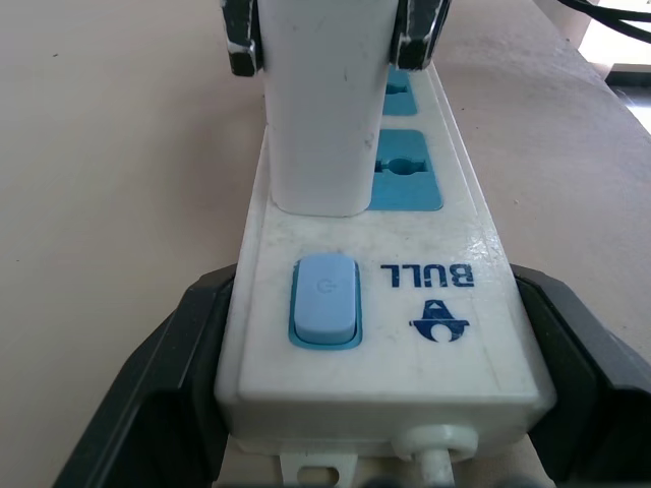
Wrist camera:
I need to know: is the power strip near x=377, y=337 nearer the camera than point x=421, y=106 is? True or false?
true
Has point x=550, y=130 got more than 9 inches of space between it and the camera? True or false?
false
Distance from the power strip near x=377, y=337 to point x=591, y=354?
The 3D distance between point x=591, y=354 and the power strip near x=377, y=337 comes to 1.3 inches.
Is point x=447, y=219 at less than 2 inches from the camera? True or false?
false
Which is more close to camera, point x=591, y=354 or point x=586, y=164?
From the camera's viewpoint, the closer of point x=591, y=354 and point x=586, y=164 is point x=591, y=354.
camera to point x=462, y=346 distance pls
The picture puts point x=462, y=346 at a depth of 2.8 inches.
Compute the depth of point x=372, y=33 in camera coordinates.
Point x=372, y=33 has a depth from the camera of 2.5 inches.
